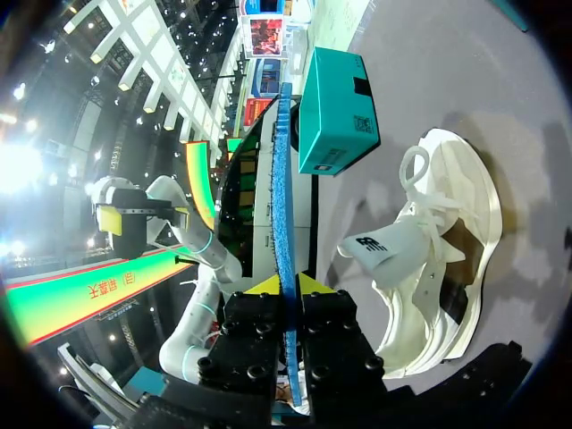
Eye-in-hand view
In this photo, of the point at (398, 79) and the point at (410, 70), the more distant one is the point at (398, 79).
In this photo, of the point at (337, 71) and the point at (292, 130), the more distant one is the point at (292, 130).
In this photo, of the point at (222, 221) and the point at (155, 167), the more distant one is the point at (155, 167).
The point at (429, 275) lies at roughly 11 centimetres from the camera.
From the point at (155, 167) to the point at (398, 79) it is 663 centimetres.
